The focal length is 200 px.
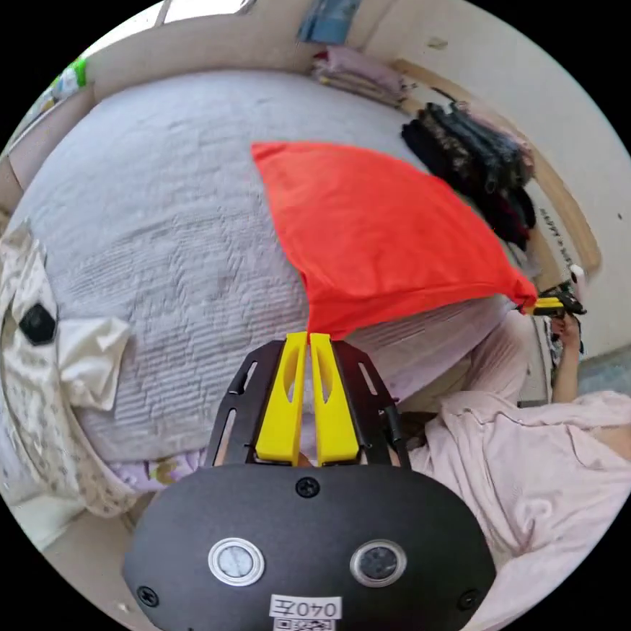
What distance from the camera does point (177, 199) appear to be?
0.971ft

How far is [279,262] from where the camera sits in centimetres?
30.5

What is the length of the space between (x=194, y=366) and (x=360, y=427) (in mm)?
228

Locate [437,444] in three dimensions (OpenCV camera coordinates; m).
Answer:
(0.286, 0.296, 0.364)

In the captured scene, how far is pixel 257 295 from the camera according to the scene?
276 millimetres

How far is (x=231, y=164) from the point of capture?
36.8 cm

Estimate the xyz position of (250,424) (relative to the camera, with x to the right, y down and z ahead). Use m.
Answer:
(-0.024, 0.040, 0.066)

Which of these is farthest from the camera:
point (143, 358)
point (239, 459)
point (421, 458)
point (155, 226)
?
point (421, 458)

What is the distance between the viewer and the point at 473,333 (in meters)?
0.44

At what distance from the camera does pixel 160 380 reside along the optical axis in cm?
20.1

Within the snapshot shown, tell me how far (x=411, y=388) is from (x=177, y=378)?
1.209 feet

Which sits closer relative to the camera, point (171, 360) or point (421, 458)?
point (171, 360)

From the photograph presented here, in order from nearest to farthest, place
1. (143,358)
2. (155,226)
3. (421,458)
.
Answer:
(143,358) < (155,226) < (421,458)

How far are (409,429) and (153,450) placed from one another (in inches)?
28.22

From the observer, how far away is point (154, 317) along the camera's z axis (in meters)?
0.22

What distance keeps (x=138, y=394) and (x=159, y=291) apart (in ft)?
0.46

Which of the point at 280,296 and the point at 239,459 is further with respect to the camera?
the point at 280,296

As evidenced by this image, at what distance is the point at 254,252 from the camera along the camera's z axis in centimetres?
30.0

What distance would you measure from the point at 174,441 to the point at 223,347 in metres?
0.14

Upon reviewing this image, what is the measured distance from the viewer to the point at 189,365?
219 mm

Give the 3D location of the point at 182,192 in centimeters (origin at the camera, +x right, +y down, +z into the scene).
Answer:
(-25.4, -24.1, 30.4)

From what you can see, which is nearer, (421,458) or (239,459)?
(239,459)

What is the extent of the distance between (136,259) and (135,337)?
0.420ft
